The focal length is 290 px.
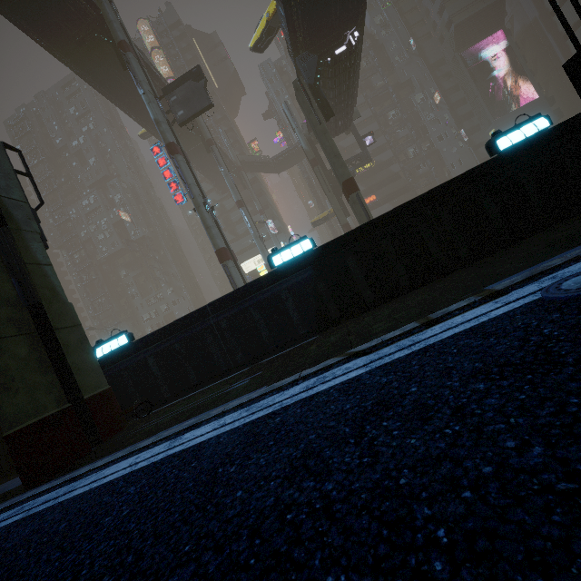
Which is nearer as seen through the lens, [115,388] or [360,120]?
[115,388]

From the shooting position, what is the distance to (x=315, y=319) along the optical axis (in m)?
7.26

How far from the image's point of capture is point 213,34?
66.6 meters

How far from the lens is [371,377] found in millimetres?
2826

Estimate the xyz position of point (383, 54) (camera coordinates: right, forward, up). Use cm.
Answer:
(1924, 6006, 4889)

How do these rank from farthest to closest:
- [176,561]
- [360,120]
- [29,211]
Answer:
[360,120], [29,211], [176,561]

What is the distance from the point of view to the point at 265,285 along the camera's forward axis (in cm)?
760

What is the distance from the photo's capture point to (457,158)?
5628 cm

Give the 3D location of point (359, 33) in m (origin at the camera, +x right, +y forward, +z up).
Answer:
(5.13, 21.73, 19.26)

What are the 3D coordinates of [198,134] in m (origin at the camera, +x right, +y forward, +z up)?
(-12.38, 39.03, 20.92)

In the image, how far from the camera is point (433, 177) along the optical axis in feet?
182

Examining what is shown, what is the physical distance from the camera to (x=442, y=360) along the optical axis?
7.98 ft

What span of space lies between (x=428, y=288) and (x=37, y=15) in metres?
34.2

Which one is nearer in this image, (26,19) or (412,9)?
(26,19)

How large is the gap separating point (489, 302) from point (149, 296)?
75234mm

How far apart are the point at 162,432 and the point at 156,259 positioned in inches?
2694

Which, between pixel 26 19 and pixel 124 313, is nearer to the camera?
pixel 26 19

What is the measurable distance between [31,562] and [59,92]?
103 meters

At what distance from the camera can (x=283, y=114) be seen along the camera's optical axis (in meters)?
59.6

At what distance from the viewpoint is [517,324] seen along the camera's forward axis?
243 cm

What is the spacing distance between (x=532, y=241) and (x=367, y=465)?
21.7 feet

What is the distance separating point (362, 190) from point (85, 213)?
208 feet

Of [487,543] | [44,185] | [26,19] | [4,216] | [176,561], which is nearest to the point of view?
[487,543]
